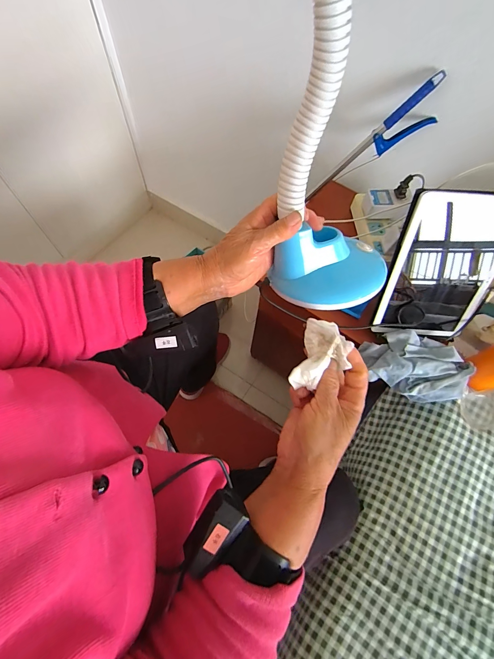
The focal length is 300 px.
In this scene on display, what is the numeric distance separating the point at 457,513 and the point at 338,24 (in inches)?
25.03

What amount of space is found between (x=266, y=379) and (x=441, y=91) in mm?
818

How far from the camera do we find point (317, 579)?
0.479m

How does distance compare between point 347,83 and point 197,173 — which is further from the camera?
point 197,173

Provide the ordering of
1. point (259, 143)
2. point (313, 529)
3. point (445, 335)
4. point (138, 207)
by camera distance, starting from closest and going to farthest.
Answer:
point (313, 529), point (445, 335), point (259, 143), point (138, 207)

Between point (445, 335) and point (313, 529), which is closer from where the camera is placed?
point (313, 529)

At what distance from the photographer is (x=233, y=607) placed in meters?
0.238

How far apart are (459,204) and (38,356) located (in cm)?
55.5

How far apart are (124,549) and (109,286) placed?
0.231 m

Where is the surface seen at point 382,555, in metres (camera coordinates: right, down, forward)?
(0.207, 0.345, 0.463)

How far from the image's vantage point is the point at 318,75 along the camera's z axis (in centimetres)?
23.8

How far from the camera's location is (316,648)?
420 mm

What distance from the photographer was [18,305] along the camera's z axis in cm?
26.9

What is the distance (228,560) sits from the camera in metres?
0.260

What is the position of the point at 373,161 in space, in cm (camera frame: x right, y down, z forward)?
(26.2, -34.7, 62.6)

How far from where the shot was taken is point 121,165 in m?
1.105

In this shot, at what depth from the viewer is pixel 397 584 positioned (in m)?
0.445

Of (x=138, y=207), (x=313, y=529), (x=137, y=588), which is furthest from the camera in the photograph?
(x=138, y=207)

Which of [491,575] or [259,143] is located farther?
[259,143]

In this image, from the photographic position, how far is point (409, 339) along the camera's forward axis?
0.518 meters

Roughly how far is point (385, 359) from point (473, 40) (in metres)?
0.518

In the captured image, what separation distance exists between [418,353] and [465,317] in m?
0.106

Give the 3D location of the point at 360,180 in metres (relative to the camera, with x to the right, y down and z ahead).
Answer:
(0.247, -0.323, 0.658)
